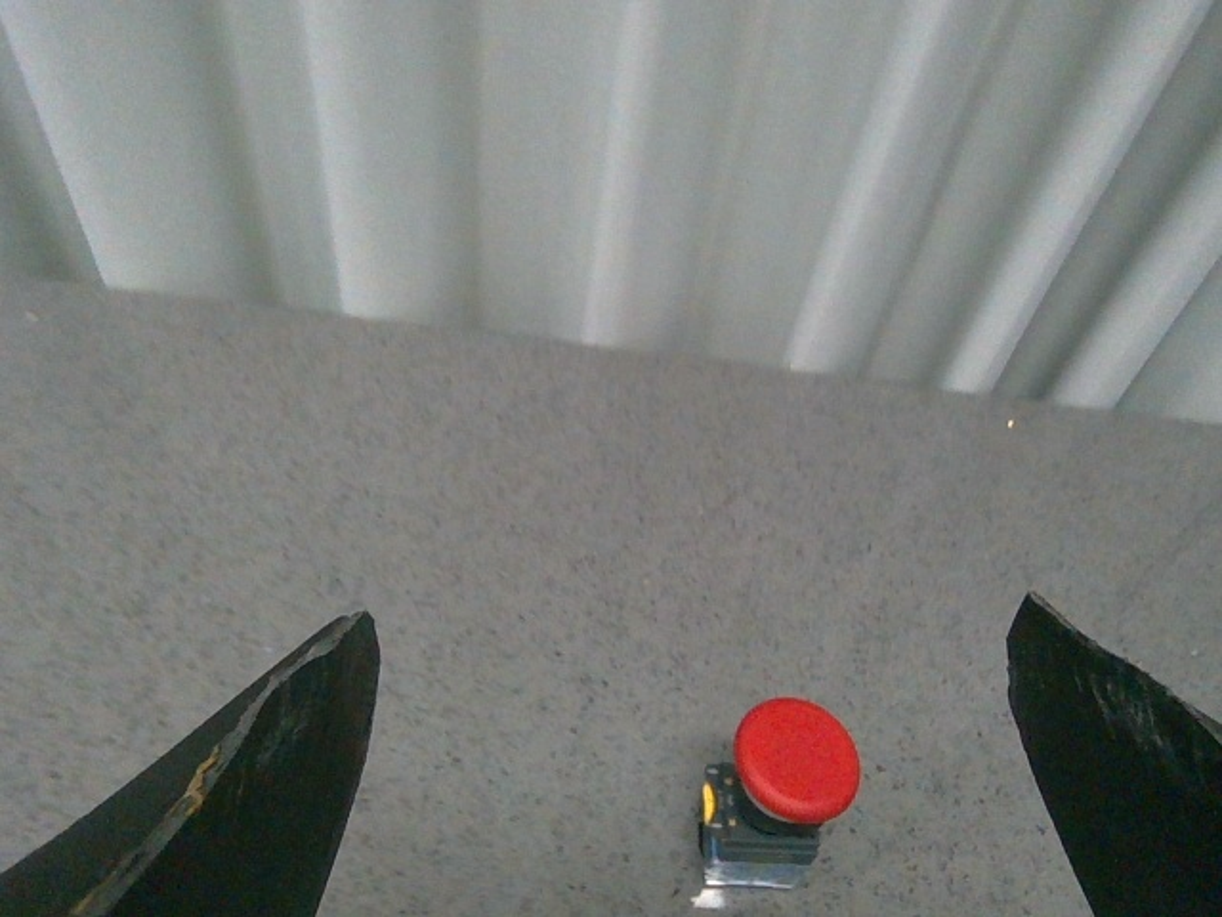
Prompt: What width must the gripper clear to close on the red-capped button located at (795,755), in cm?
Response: Around 3.6 centimeters

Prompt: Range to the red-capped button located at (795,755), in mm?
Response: Around 226 millimeters

